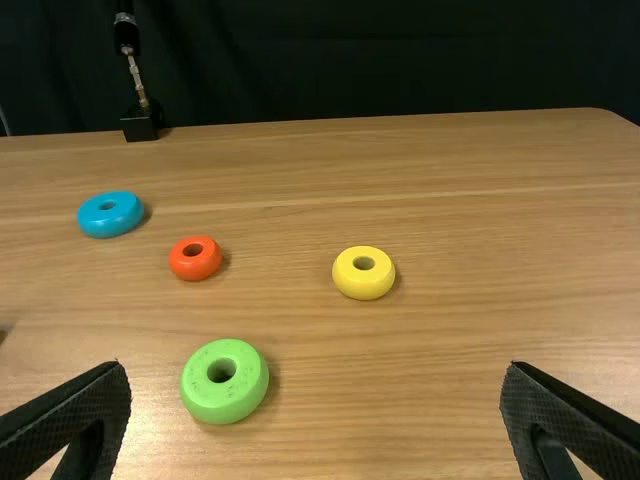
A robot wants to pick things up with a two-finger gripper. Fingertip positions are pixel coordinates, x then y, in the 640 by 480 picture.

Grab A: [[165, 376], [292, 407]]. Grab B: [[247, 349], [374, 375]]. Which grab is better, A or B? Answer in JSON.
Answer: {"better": "A", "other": "finger_hits_object"}

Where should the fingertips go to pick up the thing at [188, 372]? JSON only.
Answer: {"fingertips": [[167, 413], [283, 364]]}

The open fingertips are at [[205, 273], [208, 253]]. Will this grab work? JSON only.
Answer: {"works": false, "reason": "too_narrow"}

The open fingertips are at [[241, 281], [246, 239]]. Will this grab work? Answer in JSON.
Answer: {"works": false, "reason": "misses"}

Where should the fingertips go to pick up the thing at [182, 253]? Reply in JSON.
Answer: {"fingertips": [[159, 275], [234, 253]]}

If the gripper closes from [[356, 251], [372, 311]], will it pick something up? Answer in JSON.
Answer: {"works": true}

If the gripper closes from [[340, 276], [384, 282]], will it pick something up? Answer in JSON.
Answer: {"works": false, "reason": "too_narrow"}

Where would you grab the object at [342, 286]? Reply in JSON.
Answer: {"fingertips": [[319, 276], [406, 281]]}

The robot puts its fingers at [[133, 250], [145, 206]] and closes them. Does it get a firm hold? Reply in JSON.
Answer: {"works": false, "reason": "finger_hits_object"}

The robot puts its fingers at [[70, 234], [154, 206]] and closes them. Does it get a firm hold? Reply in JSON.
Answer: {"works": true}

